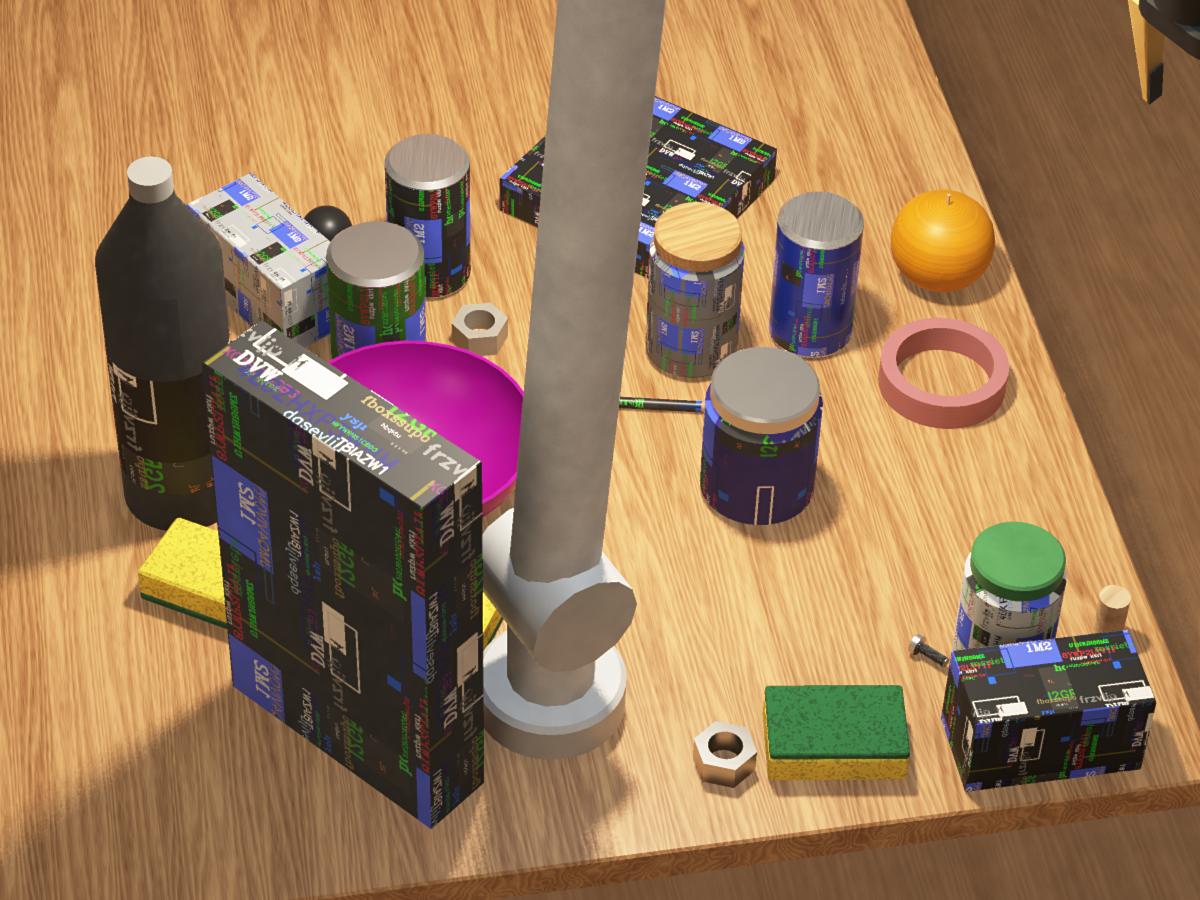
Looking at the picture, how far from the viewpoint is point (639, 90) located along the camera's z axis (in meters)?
1.772

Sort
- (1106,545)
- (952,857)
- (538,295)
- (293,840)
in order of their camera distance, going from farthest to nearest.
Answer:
1. (952,857)
2. (1106,545)
3. (293,840)
4. (538,295)

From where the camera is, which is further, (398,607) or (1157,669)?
(1157,669)

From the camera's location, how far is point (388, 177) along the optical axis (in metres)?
2.394

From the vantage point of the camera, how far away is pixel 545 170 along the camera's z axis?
1.834 m

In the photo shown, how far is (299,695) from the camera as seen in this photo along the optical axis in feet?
6.953

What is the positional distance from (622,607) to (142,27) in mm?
892

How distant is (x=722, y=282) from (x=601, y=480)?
38.6cm

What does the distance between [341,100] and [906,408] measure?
58.8 centimetres

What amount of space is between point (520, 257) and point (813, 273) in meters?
0.269

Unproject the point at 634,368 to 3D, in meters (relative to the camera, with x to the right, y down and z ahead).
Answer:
(0.027, -0.064, 2.416)

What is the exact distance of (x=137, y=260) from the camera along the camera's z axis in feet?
6.925

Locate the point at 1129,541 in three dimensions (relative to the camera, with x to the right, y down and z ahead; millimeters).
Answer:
(571, 99, 3339)

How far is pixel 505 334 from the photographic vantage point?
2430 mm

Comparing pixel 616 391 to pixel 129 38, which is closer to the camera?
pixel 616 391

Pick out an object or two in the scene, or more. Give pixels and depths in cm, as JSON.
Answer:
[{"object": "sponge", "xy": [835, 732], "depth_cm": 212.7}, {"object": "can", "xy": [433, 206], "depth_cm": 239.3}]

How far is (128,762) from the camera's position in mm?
2132

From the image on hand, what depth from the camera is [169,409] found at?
219.3 cm
